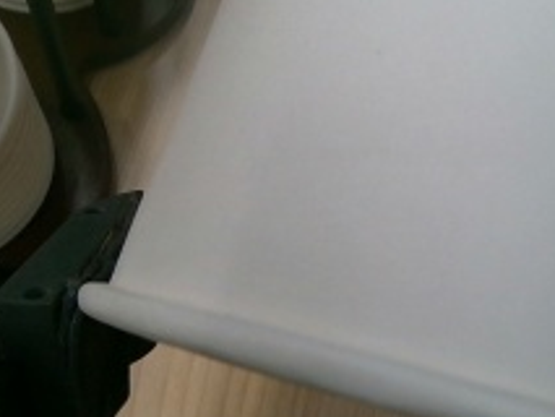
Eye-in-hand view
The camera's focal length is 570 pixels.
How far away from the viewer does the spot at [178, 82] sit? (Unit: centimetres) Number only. 23.1
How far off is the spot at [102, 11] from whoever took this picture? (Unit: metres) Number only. 0.208
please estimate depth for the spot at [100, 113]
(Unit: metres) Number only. 0.213
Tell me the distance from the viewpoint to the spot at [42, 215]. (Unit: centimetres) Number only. 19.2
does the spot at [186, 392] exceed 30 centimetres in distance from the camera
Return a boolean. false
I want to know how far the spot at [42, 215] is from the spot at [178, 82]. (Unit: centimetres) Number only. 7.7
